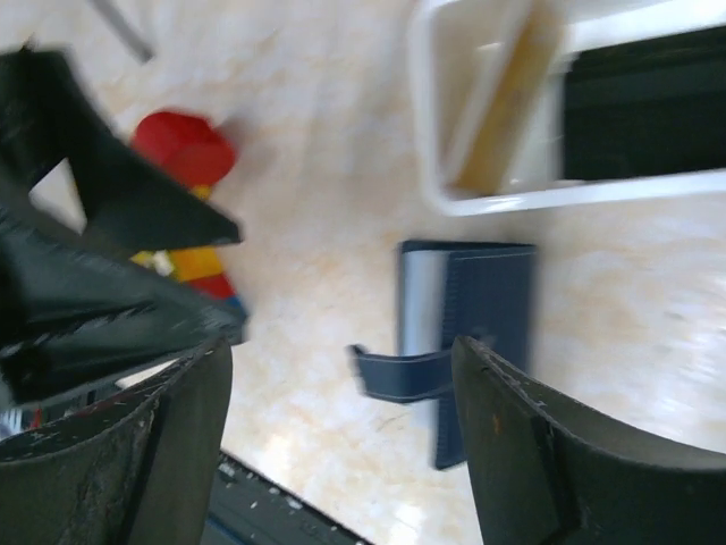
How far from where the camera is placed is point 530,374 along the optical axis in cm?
28.1

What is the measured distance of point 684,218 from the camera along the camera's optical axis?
0.239m

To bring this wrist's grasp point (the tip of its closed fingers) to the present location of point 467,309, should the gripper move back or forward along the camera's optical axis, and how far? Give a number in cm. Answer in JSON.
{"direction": "forward", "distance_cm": 8.3}

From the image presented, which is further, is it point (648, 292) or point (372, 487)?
point (372, 487)

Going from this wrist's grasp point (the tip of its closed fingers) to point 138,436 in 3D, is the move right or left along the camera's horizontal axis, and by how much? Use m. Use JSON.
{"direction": "left", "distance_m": 0.030}

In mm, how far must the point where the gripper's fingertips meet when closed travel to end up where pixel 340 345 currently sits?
187

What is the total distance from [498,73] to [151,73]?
0.280 m

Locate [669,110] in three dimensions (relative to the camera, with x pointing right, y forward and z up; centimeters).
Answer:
(14.3, 22.9, 7.5)

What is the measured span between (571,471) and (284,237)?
0.949 ft

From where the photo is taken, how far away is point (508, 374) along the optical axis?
0.109 metres

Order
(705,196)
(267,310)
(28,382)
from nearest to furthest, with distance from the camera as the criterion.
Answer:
1. (28,382)
2. (705,196)
3. (267,310)

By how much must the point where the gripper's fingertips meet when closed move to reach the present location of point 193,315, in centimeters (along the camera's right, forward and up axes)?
(-5.4, 2.5, 0.6)

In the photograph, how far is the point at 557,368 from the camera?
10.80 inches

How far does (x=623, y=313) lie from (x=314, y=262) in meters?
0.187

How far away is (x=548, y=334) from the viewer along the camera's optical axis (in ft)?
0.898

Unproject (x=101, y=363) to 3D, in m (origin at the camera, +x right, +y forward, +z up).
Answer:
(-0.094, 0.173, -0.033)

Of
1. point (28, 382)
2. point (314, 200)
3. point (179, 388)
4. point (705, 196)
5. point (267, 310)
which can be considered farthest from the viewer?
point (267, 310)

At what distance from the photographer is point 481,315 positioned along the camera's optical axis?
0.239m

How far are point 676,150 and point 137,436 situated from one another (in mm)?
251

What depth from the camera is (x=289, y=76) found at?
1.054 feet

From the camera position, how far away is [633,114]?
0.236 meters

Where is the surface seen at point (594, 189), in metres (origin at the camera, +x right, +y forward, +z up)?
(0.094, 0.199, 0.034)

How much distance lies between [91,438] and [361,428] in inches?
11.01

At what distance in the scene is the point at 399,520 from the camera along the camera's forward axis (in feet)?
1.090

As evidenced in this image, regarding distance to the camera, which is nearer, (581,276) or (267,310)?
(581,276)
